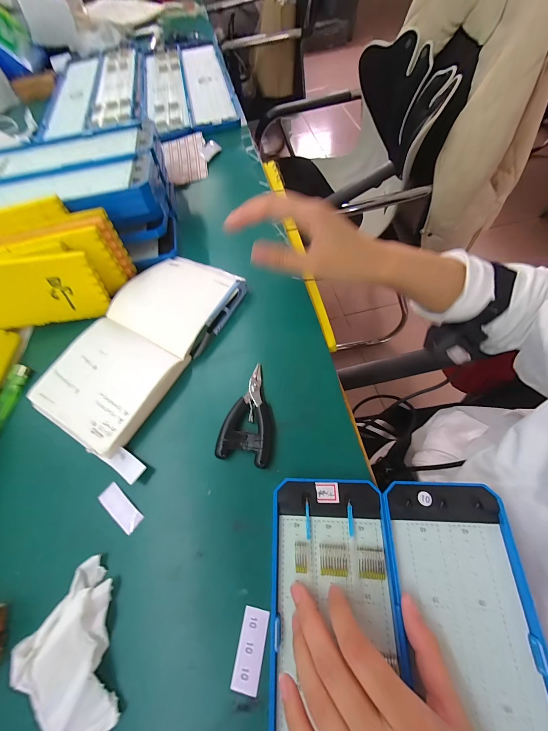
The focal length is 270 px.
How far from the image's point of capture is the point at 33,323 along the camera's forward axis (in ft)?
1.086

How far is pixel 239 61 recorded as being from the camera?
1.219 metres

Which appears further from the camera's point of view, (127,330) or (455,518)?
(127,330)

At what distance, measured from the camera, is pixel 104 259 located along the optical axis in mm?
320

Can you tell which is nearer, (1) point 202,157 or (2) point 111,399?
(2) point 111,399

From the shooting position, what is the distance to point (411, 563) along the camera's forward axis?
20.3 cm

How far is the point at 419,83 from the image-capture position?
0.644 meters

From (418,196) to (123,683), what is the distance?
0.857 meters

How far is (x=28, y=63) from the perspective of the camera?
684mm

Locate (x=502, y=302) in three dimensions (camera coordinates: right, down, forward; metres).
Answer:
(0.233, -0.064, 0.283)

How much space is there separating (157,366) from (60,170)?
325 millimetres

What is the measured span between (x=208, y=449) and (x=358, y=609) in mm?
168

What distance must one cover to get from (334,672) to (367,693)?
0.018m

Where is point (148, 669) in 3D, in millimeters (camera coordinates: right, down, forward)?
(-93, 226, 198)

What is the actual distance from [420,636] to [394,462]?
0.225 m

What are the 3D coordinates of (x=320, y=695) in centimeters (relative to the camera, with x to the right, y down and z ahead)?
(2.6, 19.0, 15.6)

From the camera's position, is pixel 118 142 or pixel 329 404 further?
pixel 118 142

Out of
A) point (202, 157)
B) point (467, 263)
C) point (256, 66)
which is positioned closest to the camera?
point (467, 263)

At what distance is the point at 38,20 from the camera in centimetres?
67.2

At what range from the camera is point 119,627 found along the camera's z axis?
208 mm

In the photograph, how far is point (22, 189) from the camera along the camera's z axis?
0.356 m

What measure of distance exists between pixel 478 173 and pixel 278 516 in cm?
75.4

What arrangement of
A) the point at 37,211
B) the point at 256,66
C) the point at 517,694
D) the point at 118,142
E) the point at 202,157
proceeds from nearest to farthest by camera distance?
1. the point at 517,694
2. the point at 37,211
3. the point at 118,142
4. the point at 202,157
5. the point at 256,66
